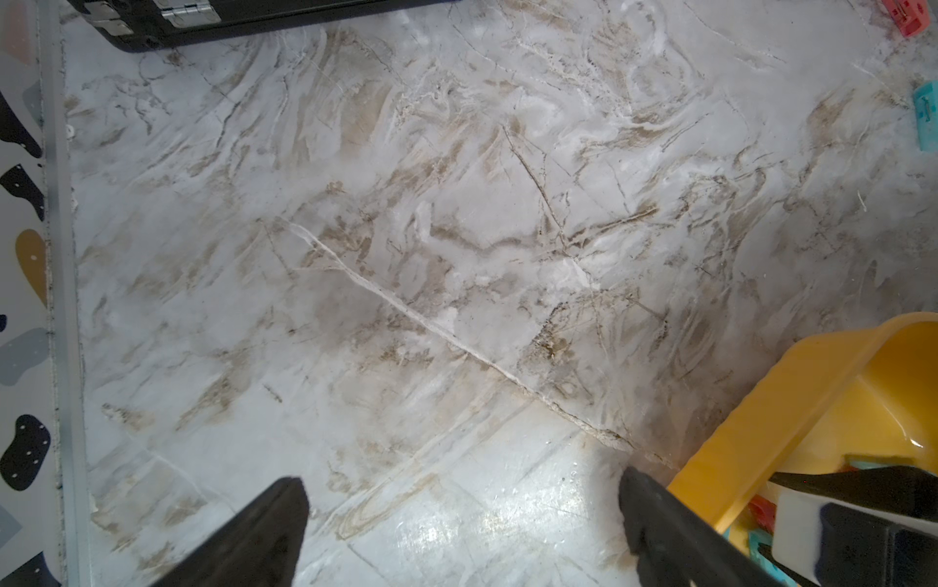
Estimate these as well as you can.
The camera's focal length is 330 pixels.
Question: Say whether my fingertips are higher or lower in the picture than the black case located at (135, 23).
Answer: Lower.

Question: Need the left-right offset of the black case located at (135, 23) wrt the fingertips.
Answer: Left by 221mm.

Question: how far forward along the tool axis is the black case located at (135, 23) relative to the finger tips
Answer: 216mm.

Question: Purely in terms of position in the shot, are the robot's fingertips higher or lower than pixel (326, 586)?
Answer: Higher.

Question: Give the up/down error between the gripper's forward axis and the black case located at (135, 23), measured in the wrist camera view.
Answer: Up by 146mm.

